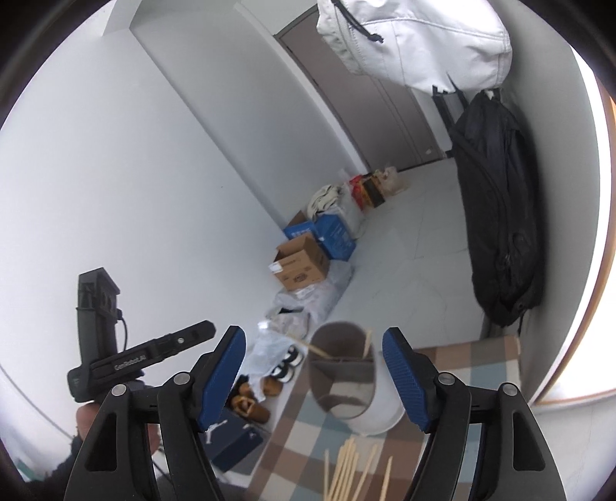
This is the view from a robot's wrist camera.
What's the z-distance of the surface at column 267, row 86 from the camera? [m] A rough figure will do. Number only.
1.56
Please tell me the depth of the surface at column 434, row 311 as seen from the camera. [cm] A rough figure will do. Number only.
89
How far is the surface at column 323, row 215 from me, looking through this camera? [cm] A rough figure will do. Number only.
155
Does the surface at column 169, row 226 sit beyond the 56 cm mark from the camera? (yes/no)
Yes.
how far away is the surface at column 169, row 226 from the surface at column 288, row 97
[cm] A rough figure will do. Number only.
163
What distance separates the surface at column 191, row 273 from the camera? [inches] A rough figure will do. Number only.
41
